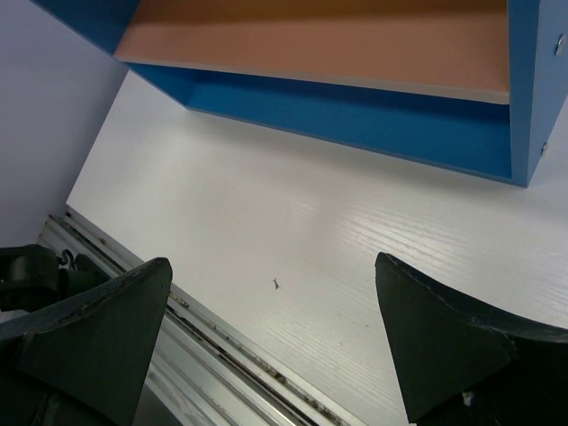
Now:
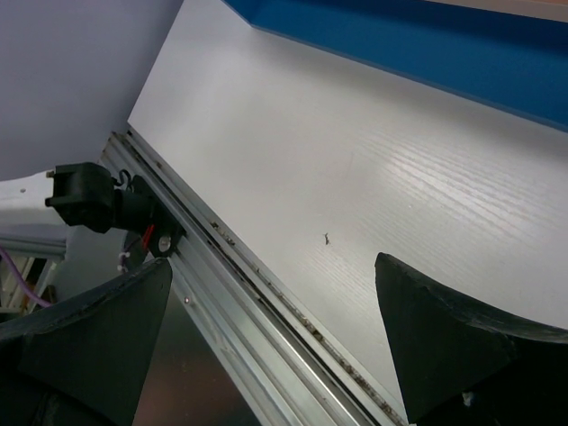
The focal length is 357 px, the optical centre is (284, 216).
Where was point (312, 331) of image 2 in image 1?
[275, 375]
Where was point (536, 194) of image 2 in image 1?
[436, 220]
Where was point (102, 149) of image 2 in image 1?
[38, 233]
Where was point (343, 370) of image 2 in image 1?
[309, 406]
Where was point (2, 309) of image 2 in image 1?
out of view
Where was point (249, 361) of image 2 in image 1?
[217, 420]
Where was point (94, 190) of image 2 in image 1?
[39, 271]
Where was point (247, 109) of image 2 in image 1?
[190, 180]
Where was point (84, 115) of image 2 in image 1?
[18, 201]
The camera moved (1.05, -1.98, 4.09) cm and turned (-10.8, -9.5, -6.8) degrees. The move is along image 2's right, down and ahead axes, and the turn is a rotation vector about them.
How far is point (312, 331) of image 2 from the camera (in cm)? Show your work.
Match in image 1: (275, 375)
Lens distortion: small
Corrected for the turn = (275, 375) rotated by (10.8, 9.5, 6.8) degrees = (319, 302)
Shift in y = 302 - 331 = -29 px
Pixels from centre = 302 - 216 = 86 px
Depth = (focal length * move down - pixels from centre * move ahead) / shift = (357 * (-1.98) - 86 * 4.09) / (-29) = (-706.86 - 351.74) / (-29) = -1058.6 / (-29) = 36.5 cm
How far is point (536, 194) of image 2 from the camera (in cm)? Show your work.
Match in image 1: (436, 220)
Lens distortion: small
Corrected for the turn = (436, 220) rotated by (10.8, 9.5, 6.8) degrees = (517, 173)
Shift in y = 173 - 194 = -21 px
Pixels from centre = 173 - 216 = -43 px
Depth = (focal length * move down - pixels from centre * move ahead) / shift = (357 * (-1.98) - (-43) * 4.09) / (-21) = (-706.86 - (-175.87)) / (-21) = -530.99 / (-21) = 25.3 cm
